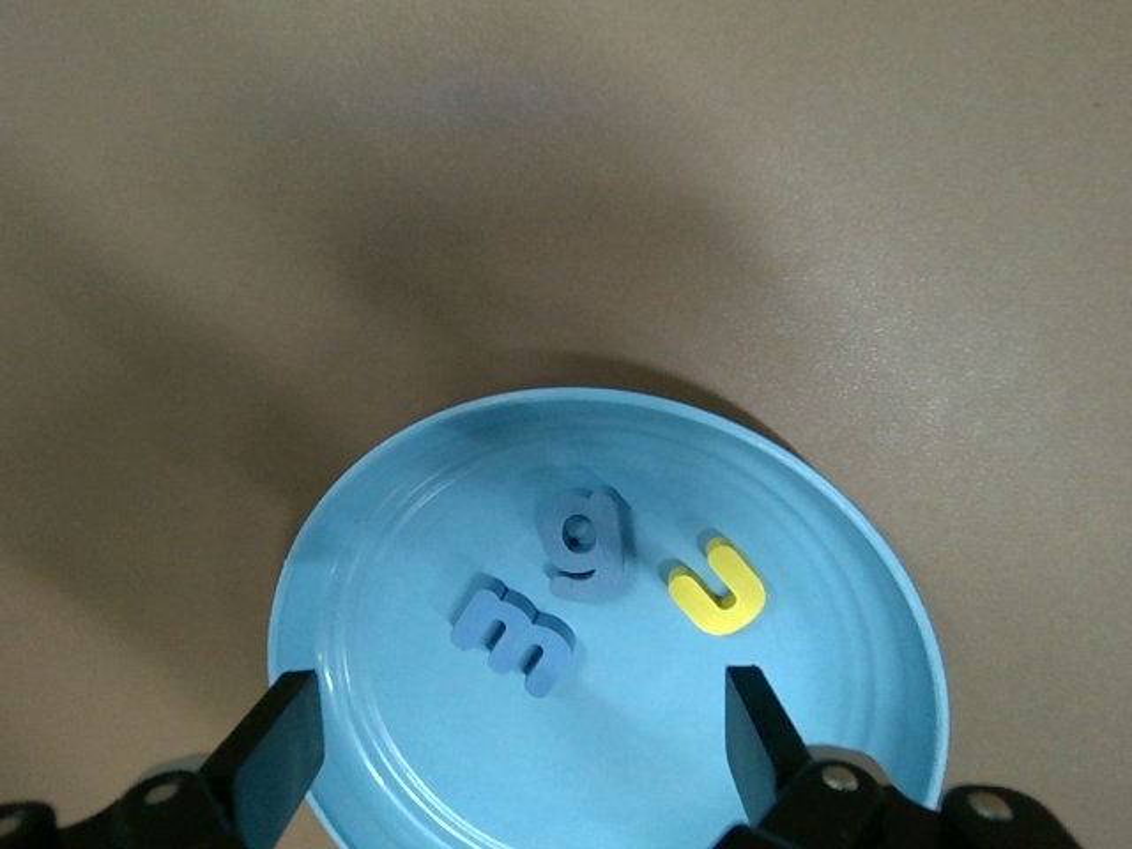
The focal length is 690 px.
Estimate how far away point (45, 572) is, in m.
0.249
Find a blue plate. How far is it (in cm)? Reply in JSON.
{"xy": [446, 756], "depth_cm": 23.0}
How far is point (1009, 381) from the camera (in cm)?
18.0
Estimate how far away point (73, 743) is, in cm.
26.6
